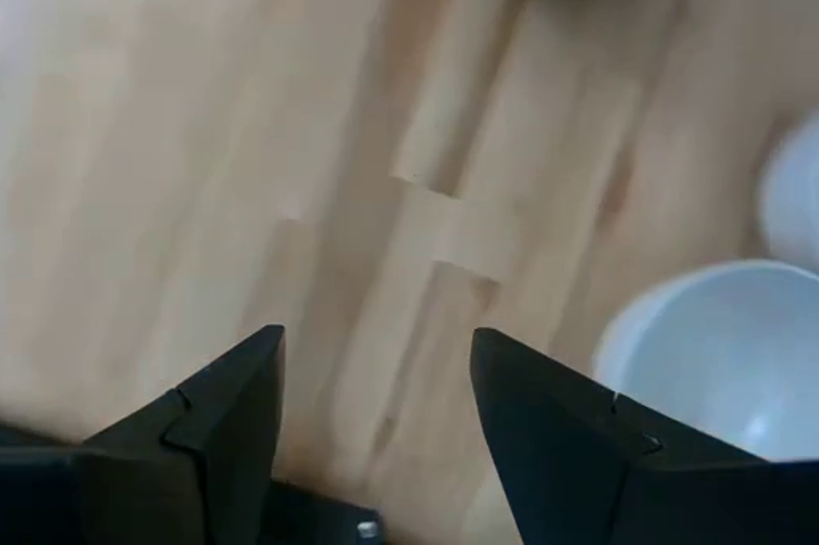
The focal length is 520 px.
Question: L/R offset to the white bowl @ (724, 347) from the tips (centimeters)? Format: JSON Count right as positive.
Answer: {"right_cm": 22.4}

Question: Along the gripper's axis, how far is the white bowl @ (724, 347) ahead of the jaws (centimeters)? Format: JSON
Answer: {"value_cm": 18.0}

